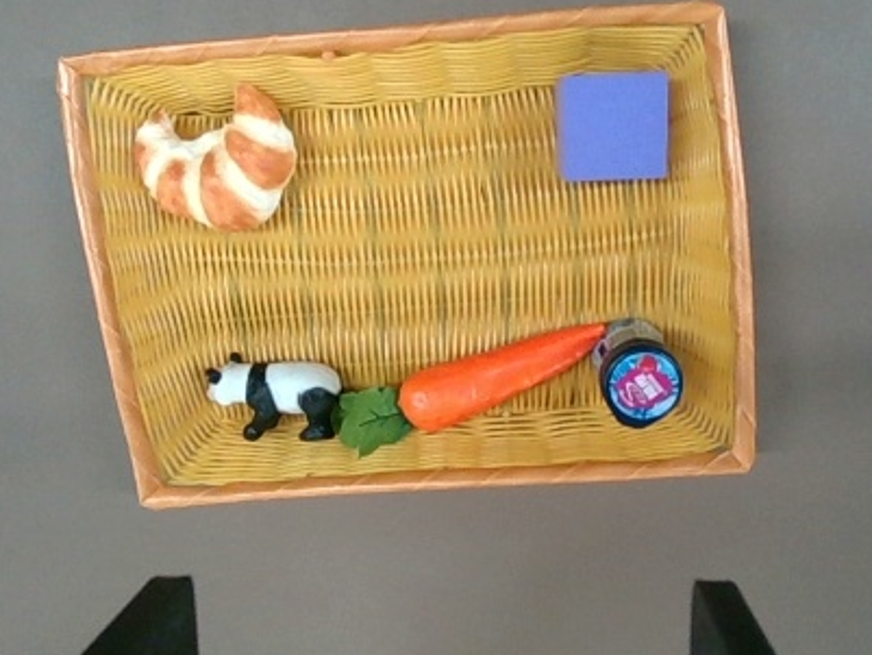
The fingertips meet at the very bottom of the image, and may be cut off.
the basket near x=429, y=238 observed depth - 22.1 in
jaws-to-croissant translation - 6.1 in left, then 4.4 in up, then 14.1 in forward
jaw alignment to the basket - 1.4 in left, then 3.0 in up
